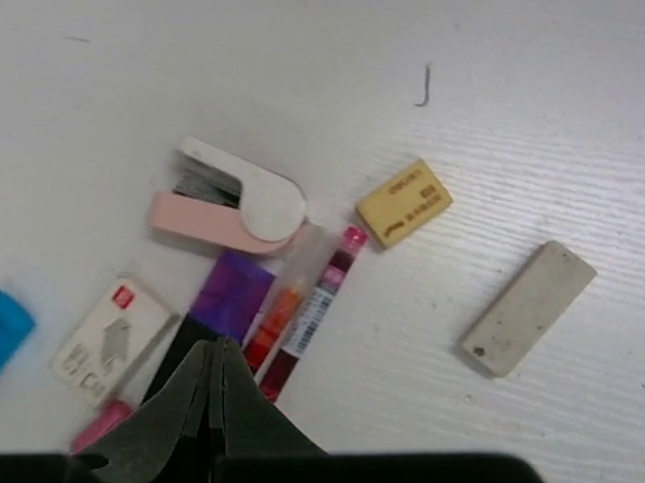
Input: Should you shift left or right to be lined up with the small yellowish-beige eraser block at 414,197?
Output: Right
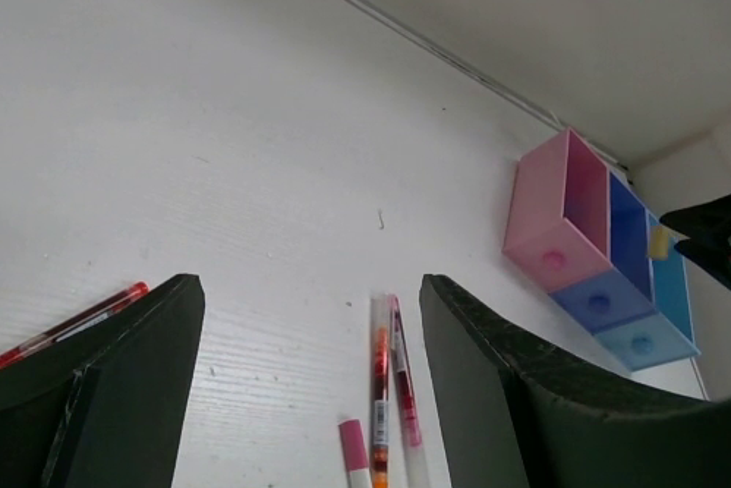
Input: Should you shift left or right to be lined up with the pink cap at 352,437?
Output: Right
